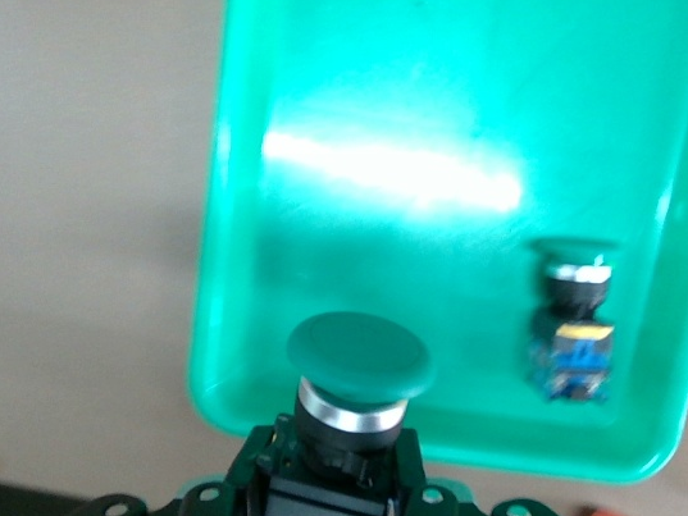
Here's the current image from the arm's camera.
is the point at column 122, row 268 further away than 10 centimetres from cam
yep

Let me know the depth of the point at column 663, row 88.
24.4 centimetres

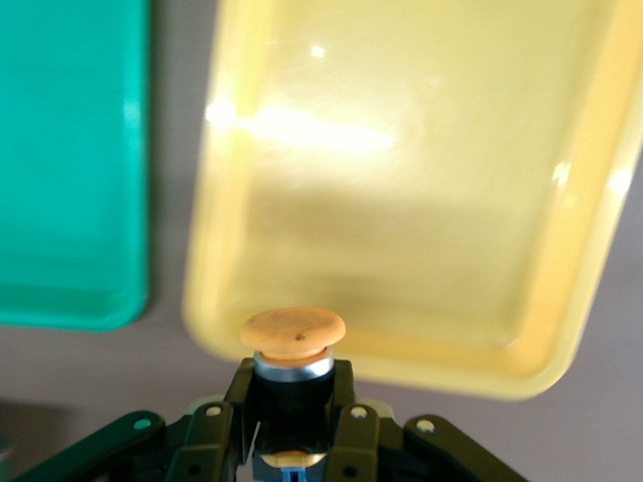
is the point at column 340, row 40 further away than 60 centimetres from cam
nope

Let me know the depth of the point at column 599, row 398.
30.0 centimetres

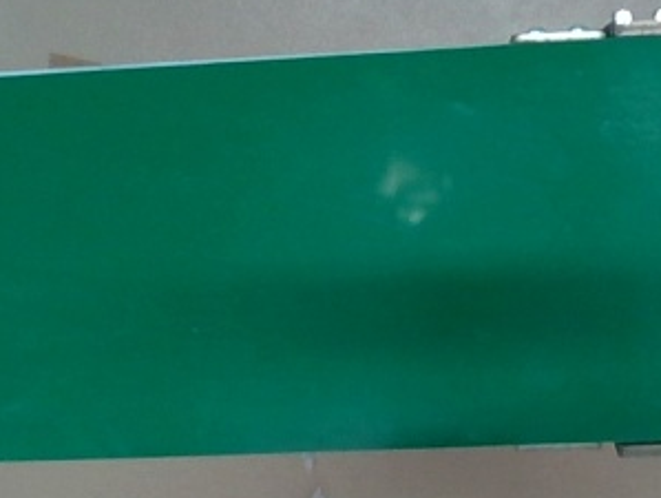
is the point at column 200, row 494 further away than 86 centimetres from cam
nope

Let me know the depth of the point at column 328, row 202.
31.8 centimetres

